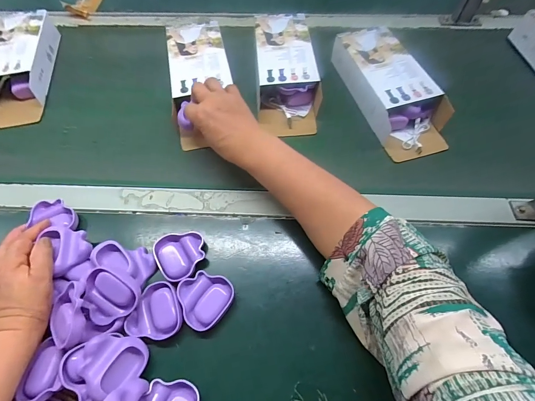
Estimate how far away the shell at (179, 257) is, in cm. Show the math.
Edges: (153, 254), (205, 254)
Actual size ≈ 6.7 cm
Apparent size = 205 - 153 = 52 px
Focal length ≈ 300 px
Distance = focal length × actual size / apparent size = 300 × 6.7 / 52 = 38.7 cm
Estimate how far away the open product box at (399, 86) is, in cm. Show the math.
Edges: (358, 30), (434, 153)
Actual size ≈ 23.4 cm
Apparent size = √((434 - 358)² + (153 - 30)²) = 145 px
Distance = focal length × actual size / apparent size = 300 × 23.4 / 145 = 48.4 cm
